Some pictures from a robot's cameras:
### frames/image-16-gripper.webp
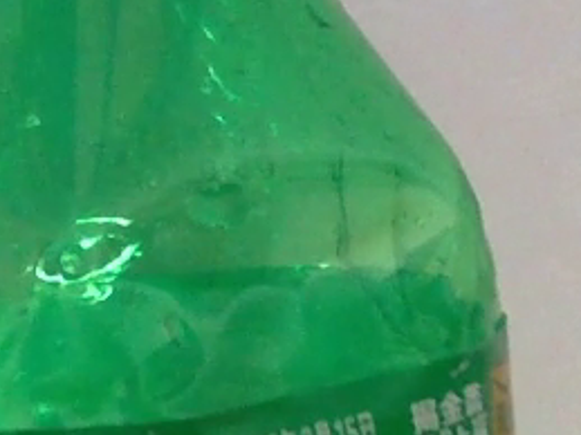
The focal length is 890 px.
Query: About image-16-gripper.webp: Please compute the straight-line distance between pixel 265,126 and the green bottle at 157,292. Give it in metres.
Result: The distance is about 0.015 m.
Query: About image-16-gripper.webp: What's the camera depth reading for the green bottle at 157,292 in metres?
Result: Roughly 0.057 m from the viewpoint.
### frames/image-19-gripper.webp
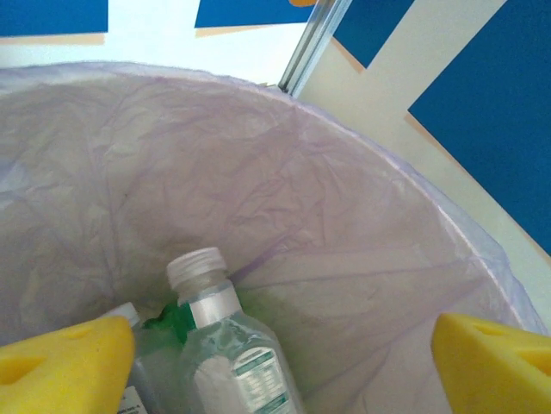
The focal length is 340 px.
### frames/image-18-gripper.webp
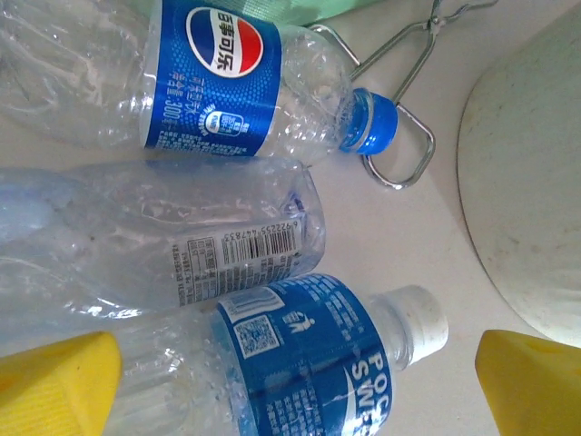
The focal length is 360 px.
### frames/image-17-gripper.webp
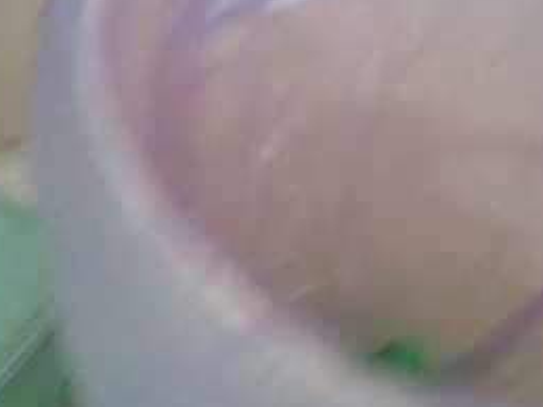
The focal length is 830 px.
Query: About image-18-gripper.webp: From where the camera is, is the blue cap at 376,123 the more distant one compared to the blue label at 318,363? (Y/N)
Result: Y.
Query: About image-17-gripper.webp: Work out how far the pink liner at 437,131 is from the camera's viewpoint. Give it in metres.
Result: Its depth is about 0.378 m.
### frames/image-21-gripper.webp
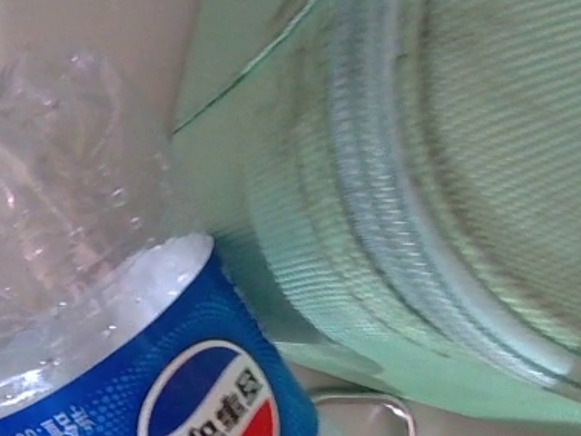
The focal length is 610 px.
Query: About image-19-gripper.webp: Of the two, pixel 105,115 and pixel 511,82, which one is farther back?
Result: Pixel 511,82, it's more distant.
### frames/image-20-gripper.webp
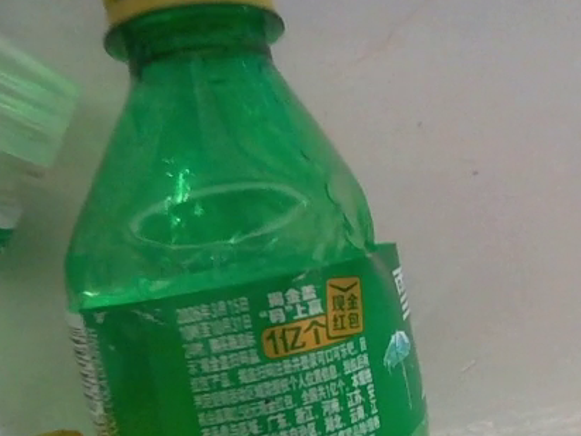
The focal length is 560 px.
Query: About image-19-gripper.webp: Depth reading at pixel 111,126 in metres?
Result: That's 0.161 m.
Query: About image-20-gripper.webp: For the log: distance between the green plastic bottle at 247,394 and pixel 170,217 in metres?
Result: I'd say 0.028 m.
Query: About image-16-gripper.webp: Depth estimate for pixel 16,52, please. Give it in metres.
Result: That's 0.064 m.
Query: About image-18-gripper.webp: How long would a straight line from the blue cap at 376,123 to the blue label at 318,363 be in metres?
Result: Around 0.109 m, point to point.
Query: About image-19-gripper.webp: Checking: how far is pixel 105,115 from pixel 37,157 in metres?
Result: Somewhere around 0.035 m.
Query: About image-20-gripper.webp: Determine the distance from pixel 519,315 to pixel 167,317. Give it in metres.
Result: ~0.101 m
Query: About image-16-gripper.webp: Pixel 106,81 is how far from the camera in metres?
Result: Depth: 0.062 m.
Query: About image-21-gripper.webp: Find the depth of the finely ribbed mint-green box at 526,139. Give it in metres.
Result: 0.095 m or so.
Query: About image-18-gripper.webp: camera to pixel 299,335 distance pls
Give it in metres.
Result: Close to 0.111 m.
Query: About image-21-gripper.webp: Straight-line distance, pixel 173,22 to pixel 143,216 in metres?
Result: 0.089 m or so.
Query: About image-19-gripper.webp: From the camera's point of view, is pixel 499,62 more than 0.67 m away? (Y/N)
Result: N.
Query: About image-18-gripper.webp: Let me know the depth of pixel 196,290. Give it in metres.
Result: Roughly 0.113 m.
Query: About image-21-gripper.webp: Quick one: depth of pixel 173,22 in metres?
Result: Estimated at 0.169 m.
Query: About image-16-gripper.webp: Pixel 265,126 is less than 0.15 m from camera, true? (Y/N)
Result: Y.
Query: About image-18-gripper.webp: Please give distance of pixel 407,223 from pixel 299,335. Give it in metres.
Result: Straight line: 0.118 m.
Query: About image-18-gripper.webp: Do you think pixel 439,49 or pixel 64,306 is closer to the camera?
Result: Pixel 64,306 is closest.
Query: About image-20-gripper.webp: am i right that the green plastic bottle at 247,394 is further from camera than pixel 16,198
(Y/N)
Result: N.
